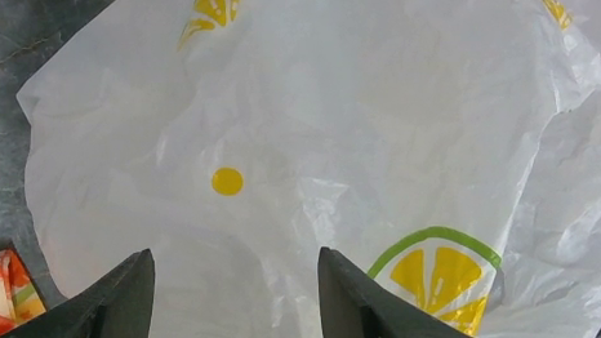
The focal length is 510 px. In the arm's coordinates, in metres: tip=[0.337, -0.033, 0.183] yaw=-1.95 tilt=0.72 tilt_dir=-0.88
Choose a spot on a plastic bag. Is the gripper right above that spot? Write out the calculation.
Plastic bag: pixel (386, 76)
Going straight down, the gripper lands at: (204, 232)
Gap right in the image ≈ 0.071 m
Gap up in the image ≈ 0.051 m
Image right, in the arm's axes = (cos(yaw), sin(yaw)) = (cos(-1.95), sin(-1.95)) = (-0.370, -0.929)
Image up, in the arm's axes = (-sin(yaw), cos(yaw)) = (0.929, -0.370)
Move = gap right · image right + gap up · image up = 0.071 · (-0.370, -0.929) + 0.051 · (0.929, -0.370) = (0.021, -0.085) m
Goal = tip + move = (0.337, -0.033) + (0.021, -0.085) = (0.358, -0.118) m
Length of the move = √(0.021² + (-0.085)²) = 0.088 m
Lined up (within 0.02 m)? 0.088 ≥ 0.02, so no
